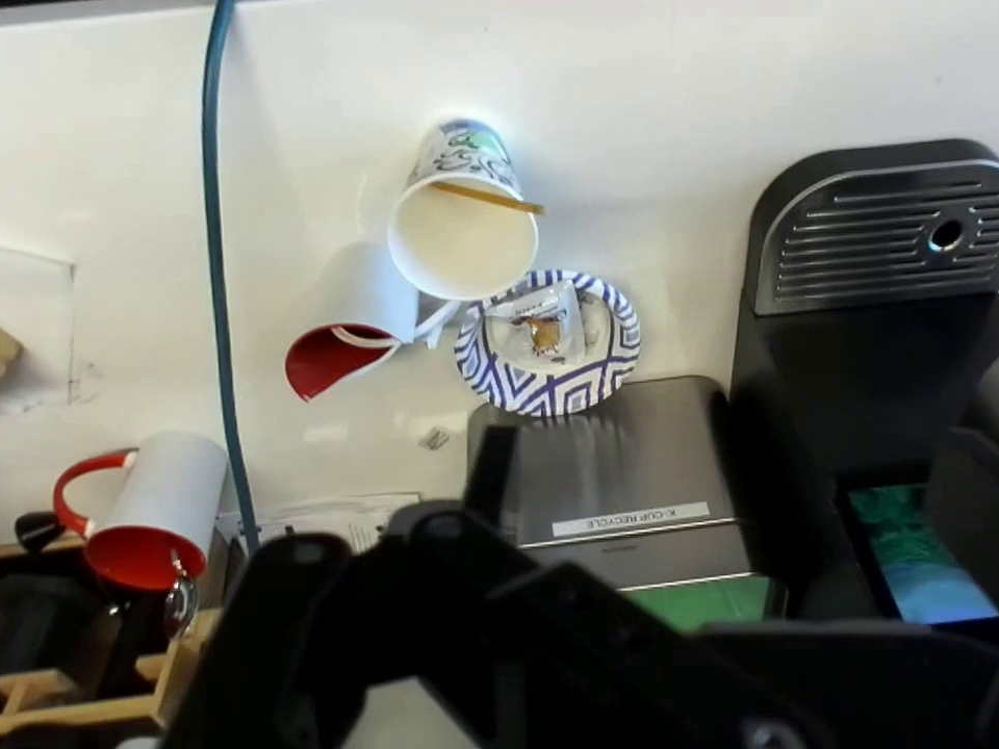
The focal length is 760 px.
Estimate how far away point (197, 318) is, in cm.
60.5
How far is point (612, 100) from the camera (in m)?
0.519
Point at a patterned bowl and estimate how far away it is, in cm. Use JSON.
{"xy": [534, 393], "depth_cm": 66.5}
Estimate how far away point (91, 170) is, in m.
0.516
